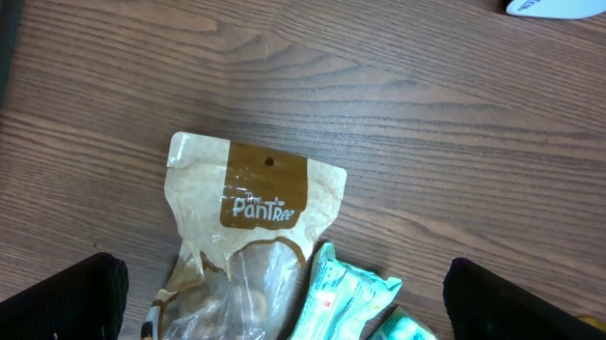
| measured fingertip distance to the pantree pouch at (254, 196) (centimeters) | 16.0 |
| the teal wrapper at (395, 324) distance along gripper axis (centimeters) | 12.8 |
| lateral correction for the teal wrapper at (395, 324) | right |
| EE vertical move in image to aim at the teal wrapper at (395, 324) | down |
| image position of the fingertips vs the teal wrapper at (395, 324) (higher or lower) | higher |
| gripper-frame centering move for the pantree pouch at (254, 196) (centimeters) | 2.0 to the left / 6.8 down |
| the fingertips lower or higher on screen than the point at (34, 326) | higher |
